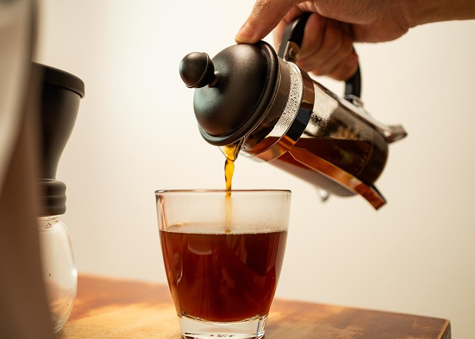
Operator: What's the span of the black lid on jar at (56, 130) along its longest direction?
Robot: ~9.4 centimeters
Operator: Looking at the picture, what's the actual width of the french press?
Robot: ~11.4 centimeters
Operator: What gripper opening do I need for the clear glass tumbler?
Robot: ~7.9 centimeters
